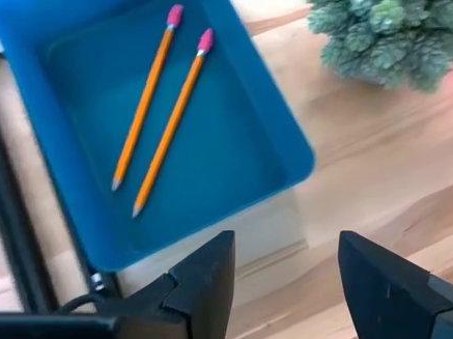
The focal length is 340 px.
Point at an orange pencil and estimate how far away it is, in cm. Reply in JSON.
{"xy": [208, 36], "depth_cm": 33.6}
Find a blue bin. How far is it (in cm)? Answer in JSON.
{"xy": [81, 43], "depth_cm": 33.8}
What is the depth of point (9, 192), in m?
0.299
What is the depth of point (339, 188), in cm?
32.6
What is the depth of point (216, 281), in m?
0.074
